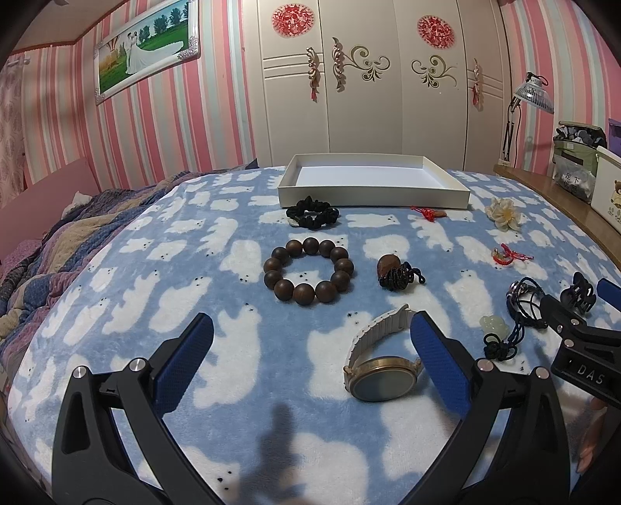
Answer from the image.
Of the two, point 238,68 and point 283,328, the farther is point 238,68.
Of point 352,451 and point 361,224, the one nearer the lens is point 352,451.
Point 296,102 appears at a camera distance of 1054 millimetres.
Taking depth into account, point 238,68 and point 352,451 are 2021 millimetres apart.
